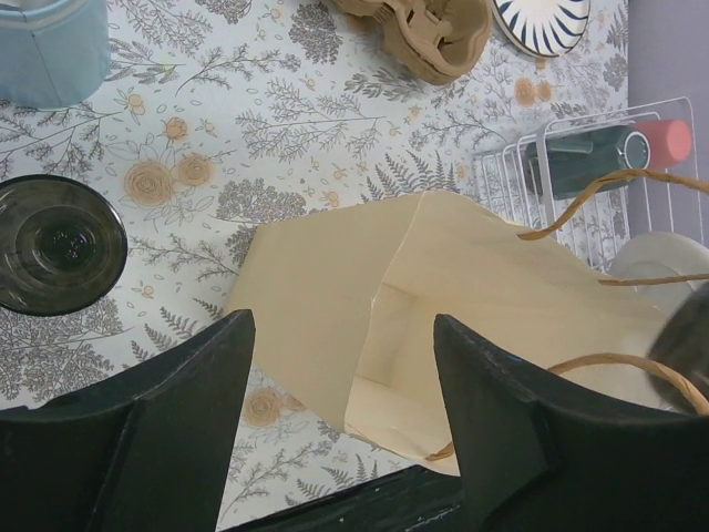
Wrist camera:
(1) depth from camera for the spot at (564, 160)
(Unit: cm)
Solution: 52.5 centimeters
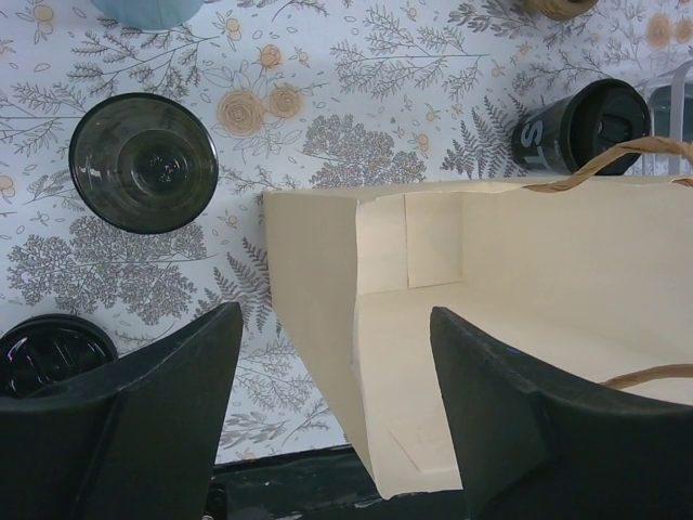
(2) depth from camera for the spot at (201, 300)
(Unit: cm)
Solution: 38.7 centimeters
